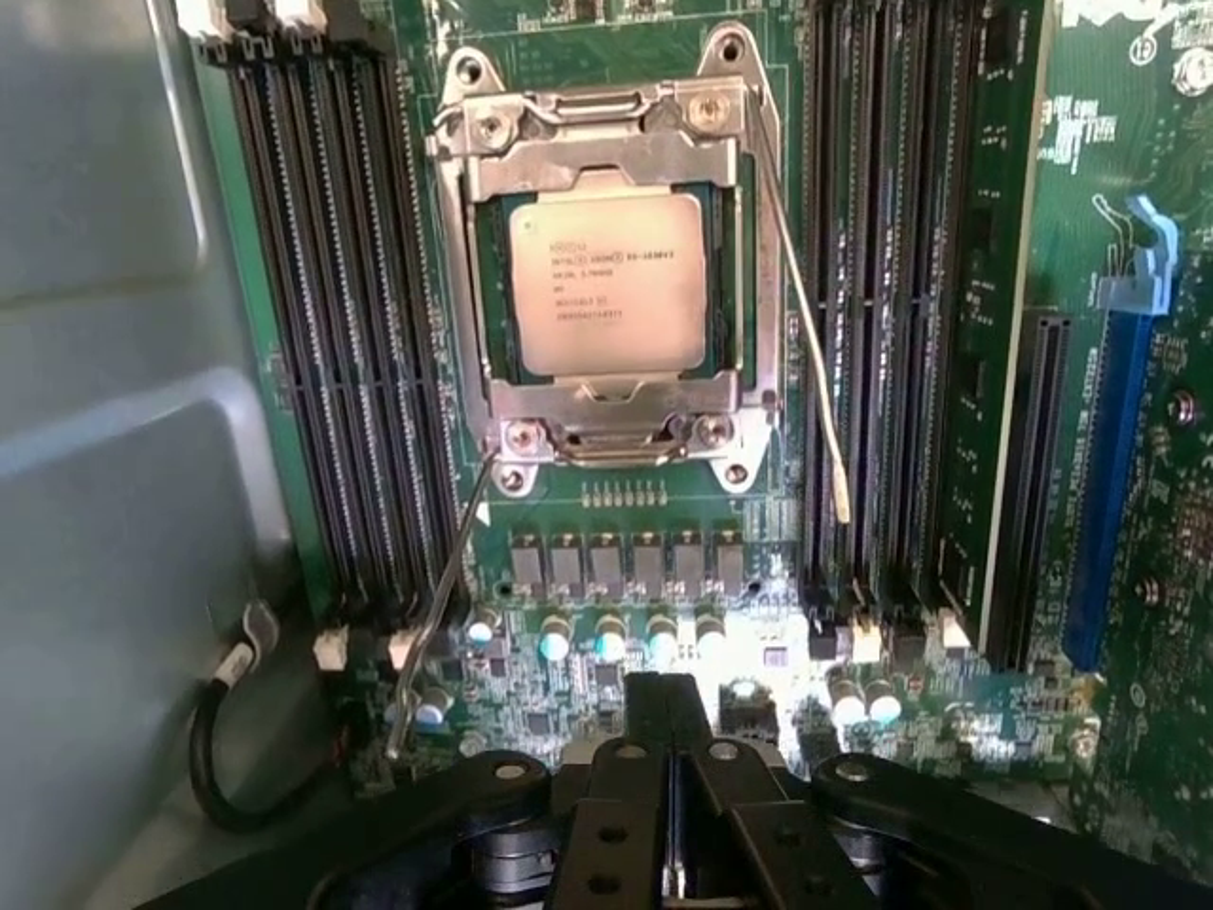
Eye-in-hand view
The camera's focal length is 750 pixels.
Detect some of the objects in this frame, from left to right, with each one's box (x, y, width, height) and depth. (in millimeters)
green motherboard: [180, 0, 1033, 880], 173 mm
black cable: [188, 679, 144, 155], 170 mm
black PCIe slot: [229, 66, 127, 524], 171 mm
black PCIe slot: [265, 61, 125, 540], 162 mm
black PCIe slot: [366, 63, 93, 525], 190 mm
cylindrical capacitor: [413, 686, 40, 42], 211 mm
metal CPU socket bracket: [426, 23, 359, 474], 159 mm
cylindrical capacitor: [466, 609, 32, 37], 198 mm
cylindrical capacitor: [538, 614, 34, 48], 197 mm
cylindrical capacitor: [595, 614, 32, 50], 195 mm
cylindrical capacitor: [646, 614, 33, 53], 195 mm
cylindrical capacitor: [696, 614, 30, 48], 194 mm
cylindrical capacitor: [828, 677, 38, 49], 196 mm
cylindrical capacitor: [864, 679, 38, 45], 195 mm
black PCIe slot: [912, 0, 68, 588], 168 mm
black RAM slot: [984, 315, 87, 356], 162 mm
blue PCIe slot: [1063, 197, 116, 474], 156 mm

